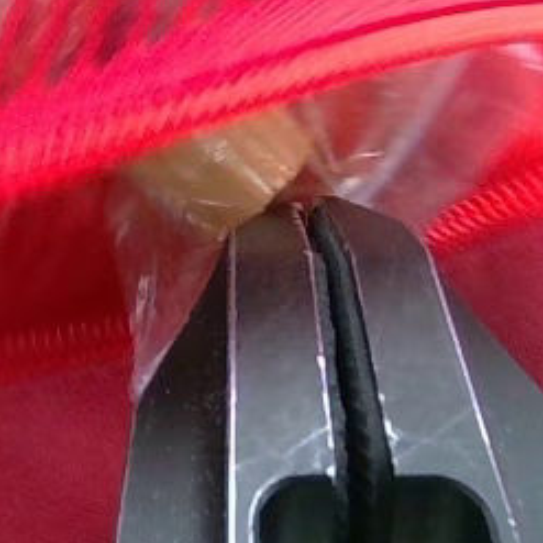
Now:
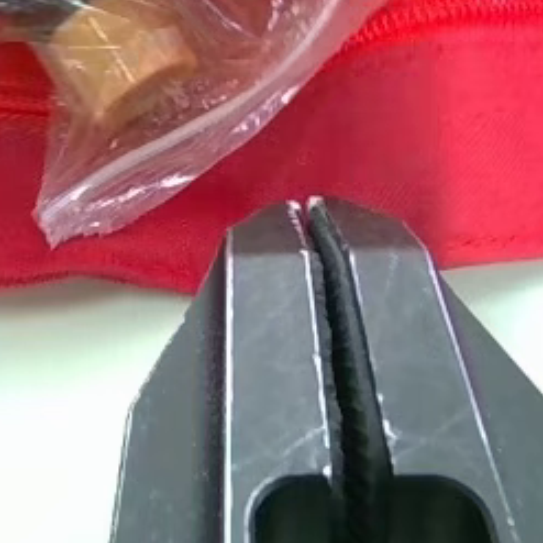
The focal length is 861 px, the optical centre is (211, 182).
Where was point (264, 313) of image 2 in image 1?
moved
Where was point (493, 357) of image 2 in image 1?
on the gripper
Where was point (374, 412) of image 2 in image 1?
on the gripper
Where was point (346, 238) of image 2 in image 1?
on the gripper
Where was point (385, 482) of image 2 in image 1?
on the gripper
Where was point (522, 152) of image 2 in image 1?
hidden
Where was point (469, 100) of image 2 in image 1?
hidden
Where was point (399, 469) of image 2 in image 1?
on the gripper
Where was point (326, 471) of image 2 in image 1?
on the gripper
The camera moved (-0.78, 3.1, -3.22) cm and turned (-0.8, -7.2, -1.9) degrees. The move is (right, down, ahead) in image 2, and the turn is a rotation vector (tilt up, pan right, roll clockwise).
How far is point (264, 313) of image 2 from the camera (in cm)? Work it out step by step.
In image 1: it moved, so can't triangulate
Depth by eye ≈ 6.9 cm
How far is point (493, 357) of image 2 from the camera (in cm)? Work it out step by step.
In image 1: it moves with the camera, so can't triangulate
Depth by eye ≈ 6.7 cm
